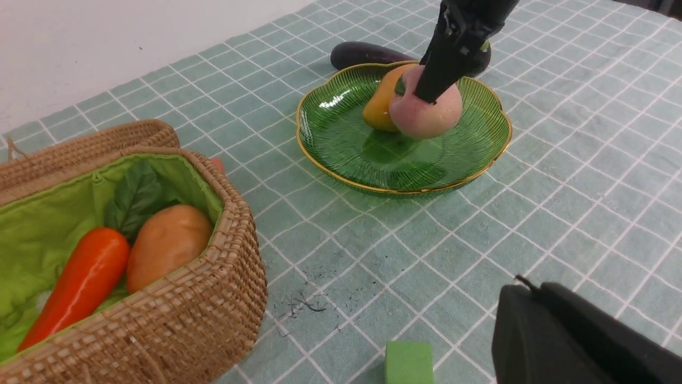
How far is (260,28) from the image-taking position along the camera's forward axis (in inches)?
29.95

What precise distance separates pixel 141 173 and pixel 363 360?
23.0 cm

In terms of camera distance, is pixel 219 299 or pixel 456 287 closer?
pixel 219 299

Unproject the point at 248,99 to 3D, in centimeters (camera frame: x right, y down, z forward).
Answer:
(-12.4, -12.6, 62.1)

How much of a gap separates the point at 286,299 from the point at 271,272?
32 mm

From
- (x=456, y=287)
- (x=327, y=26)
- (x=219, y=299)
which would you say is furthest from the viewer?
(x=327, y=26)

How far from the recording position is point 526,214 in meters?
0.476

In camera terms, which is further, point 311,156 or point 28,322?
point 311,156

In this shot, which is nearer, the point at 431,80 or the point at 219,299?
the point at 219,299

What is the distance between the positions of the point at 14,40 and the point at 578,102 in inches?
26.61

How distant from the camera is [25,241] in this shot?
14.57 inches

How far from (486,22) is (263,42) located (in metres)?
0.414

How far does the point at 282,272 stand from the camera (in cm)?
42.9

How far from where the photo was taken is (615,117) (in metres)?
0.586

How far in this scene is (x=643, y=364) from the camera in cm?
8.4

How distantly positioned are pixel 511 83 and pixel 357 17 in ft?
0.926

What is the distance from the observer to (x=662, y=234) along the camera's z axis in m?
0.455

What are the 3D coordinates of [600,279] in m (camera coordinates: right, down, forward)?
(0.223, 0.072, 0.422)

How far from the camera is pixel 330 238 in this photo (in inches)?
17.95

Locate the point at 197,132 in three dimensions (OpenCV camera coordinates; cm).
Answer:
(-17.5, -7.7, 57.3)

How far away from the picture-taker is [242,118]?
0.591m

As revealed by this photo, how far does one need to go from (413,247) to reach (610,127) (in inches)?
12.15

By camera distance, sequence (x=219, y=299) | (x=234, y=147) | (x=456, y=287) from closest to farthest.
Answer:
(x=219, y=299) → (x=456, y=287) → (x=234, y=147)
